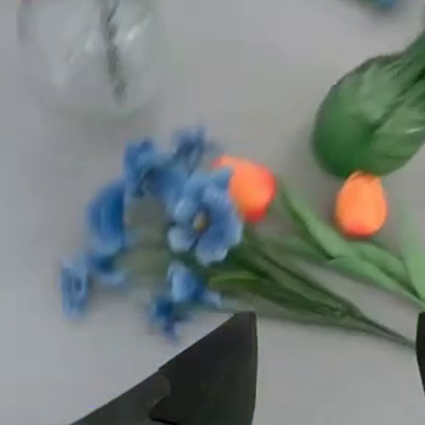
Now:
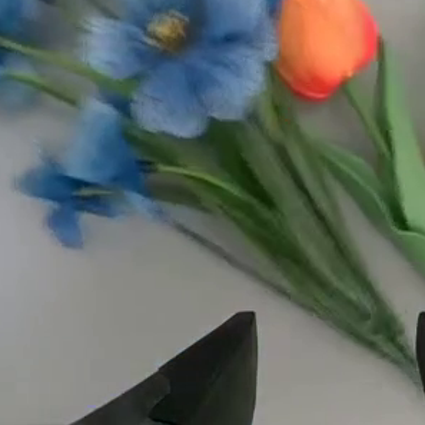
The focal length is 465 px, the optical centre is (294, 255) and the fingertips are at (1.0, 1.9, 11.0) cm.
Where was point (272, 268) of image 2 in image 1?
[282, 309]
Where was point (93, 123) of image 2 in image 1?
[177, 272]
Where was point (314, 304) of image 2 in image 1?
[309, 318]
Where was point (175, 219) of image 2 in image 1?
[221, 307]
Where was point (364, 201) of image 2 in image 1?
[305, 255]
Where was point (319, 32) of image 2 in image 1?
[249, 191]
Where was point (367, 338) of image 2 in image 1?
[342, 322]
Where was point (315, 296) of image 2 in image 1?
[306, 312]
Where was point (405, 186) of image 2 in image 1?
[322, 239]
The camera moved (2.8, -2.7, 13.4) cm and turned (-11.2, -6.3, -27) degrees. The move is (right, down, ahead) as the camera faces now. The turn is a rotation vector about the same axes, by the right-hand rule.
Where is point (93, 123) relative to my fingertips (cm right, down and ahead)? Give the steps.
Same point in image 1: (177, 272)
Lens distortion: small
Corrected for the turn = (177, 272) rotated by (11.2, 6.3, 27) degrees = (253, 141)
Parallax in x = 253 - 93 = 160 px
Pixels from centre = 253 - 294 = -41 px
Depth = (focal length × move right - pixels from centre × move ahead) / parallax = (465 × 2.8 - (-41) × 13.4) / 160 = (1302 - (-549.4)) / 160 = 1851.4 / 160 = 11.6 cm
Right of the camera = (x - centre x) × depth / focal length = (93 - 294) × 11.6 / 465 = -5.0 cm
Down from the camera = (y - centre y) × depth / focal length = (123 - 255) × 11.6 / 465 = -3.3 cm
From the fingertips = (right, down, depth) - fingertips = (-5.0, -3.3, 11.6) - (1.0, 1.9, 11.0) = (-6.0, -5.2, 0.6) cm
If I closed now, would that point be between the fingertips? no
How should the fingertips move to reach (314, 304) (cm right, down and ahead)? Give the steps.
Same point in image 1: (309, 318)
Lens distortion: small
Corrected for the turn = (309, 318) rotated by (11.2, 6.3, 27) degrees = (349, 242)
Parallax in y = 242 - 304 = -62 px
Pixels from centre = 242 - 255 = -13 px
Depth = (focal length × move down - pixels from centre × move ahead) / parallax = (465 × (-2.7) - (-13) × 13.4) / (-62) = (-1255.5 - (-174.2)) / (-62) = -1081.3 / (-62) = 17.4 cm
Right of the camera = (x - centre x) × depth / focal length = (314 - 294) × 17.4 / 465 = 0.7 cm
Down from the camera = (y - centre y) × depth / focal length = (304 - 255) × 17.4 / 465 = 1.8 cm
From the fingertips = (right, down, depth) - fingertips = (0.7, 1.8, 17.4) - (1.0, 1.9, 11.0) = (-0.3, -0.1, 6.4) cm
If I closed now, would that point be between the fingertips? no
